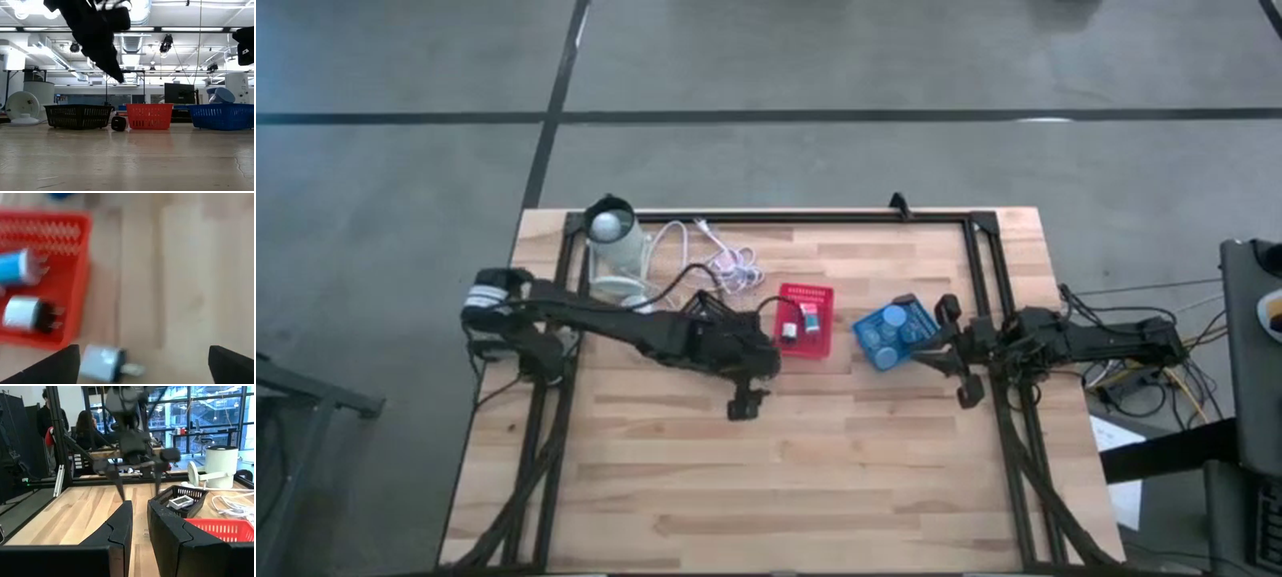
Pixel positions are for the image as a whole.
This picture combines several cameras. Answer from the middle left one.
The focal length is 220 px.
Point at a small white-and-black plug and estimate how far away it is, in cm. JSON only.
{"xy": [103, 363], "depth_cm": 18.4}
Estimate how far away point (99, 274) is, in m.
0.239
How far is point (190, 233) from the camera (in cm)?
24.1
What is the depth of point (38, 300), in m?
0.202
